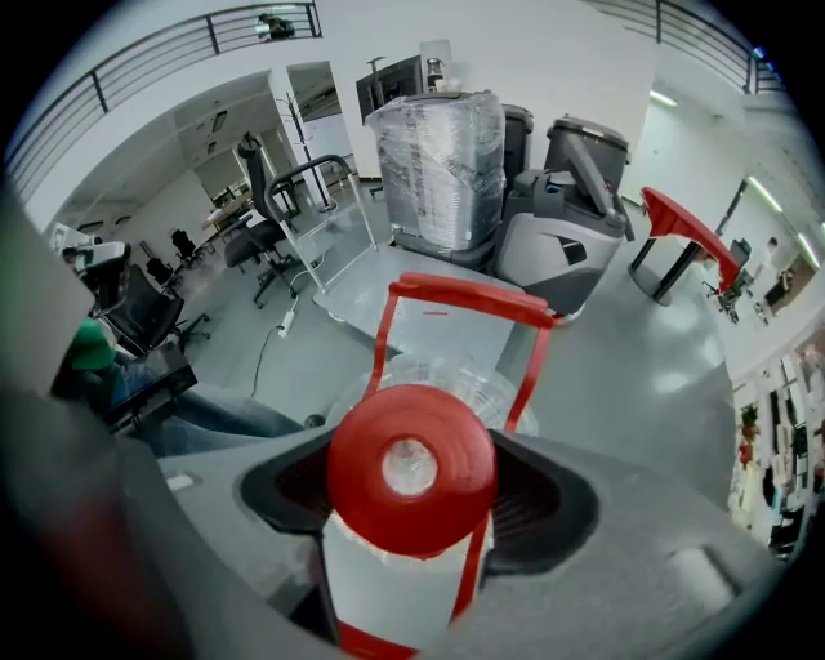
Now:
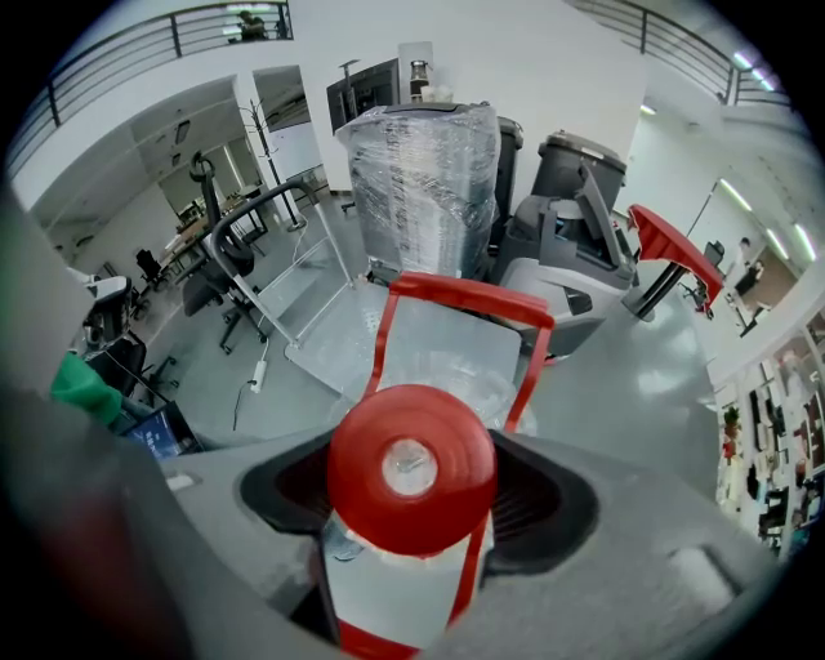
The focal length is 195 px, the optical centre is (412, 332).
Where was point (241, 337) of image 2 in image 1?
[273, 294]
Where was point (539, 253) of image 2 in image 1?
[533, 206]
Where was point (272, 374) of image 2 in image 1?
[299, 322]
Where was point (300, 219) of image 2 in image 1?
[331, 202]
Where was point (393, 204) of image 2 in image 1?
[413, 174]
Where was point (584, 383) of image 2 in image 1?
[591, 348]
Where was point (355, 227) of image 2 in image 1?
[381, 204]
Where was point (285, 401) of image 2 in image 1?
[308, 343]
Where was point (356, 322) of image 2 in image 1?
[377, 275]
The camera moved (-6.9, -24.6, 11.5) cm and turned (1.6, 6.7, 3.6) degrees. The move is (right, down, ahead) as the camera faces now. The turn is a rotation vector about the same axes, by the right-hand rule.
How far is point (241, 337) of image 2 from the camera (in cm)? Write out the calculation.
Same point in image 1: (273, 294)
Lens distortion: too large to triangulate
Estimated depth ≈ 126.3 cm
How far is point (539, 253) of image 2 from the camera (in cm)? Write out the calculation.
Same point in image 1: (533, 206)
Lens distortion: too large to triangulate
Estimated depth ≈ 60.5 cm
